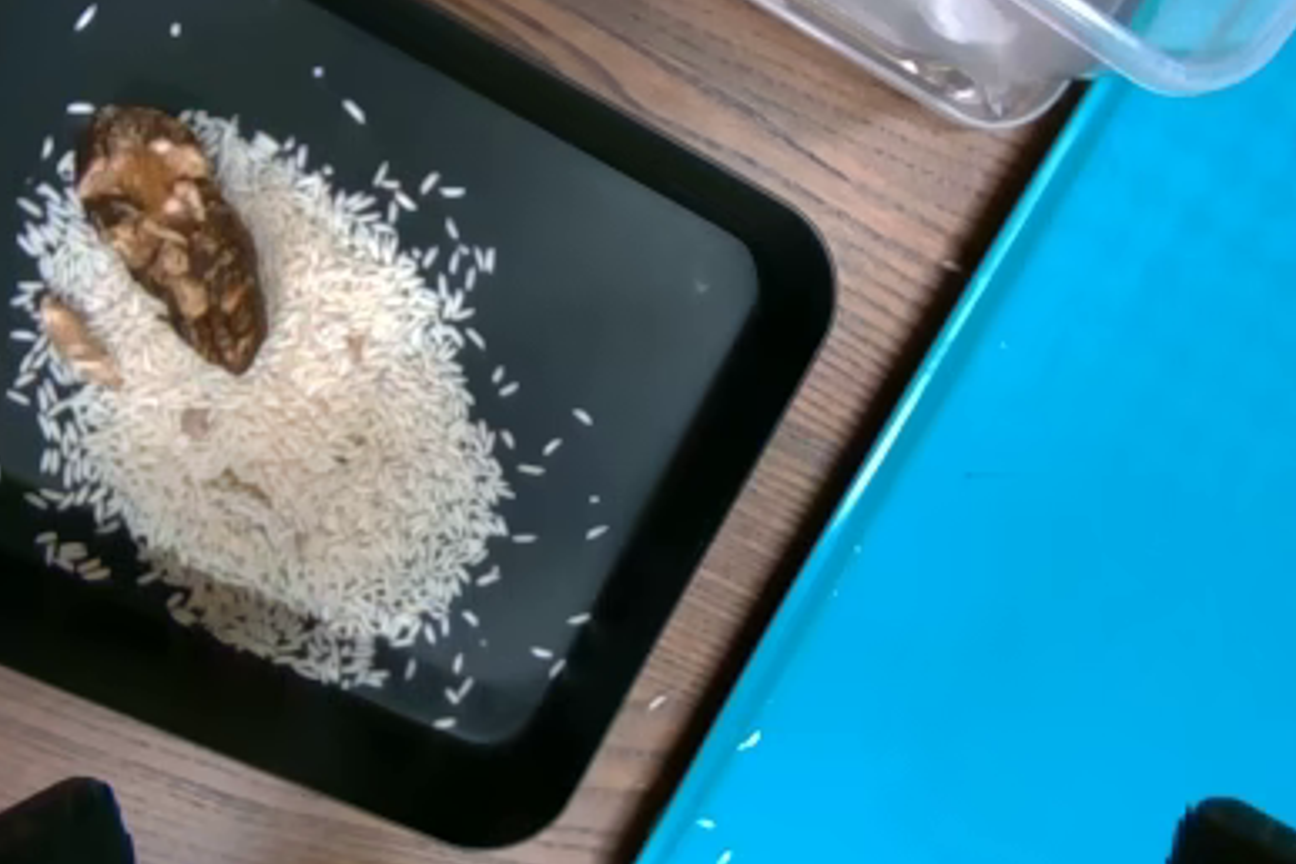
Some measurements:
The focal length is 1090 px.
**Question:** If the robot grabbed at the view's centre and missed the small brown food scrap at (162, 216), on which side of the small brown food scrap at (162, 216) did that attempt land, right or left?
**Answer:** right

**Question:** Does dragging the small brown food scrap at (162, 216) leftward take it away from the middle of the image?
**Answer:** yes

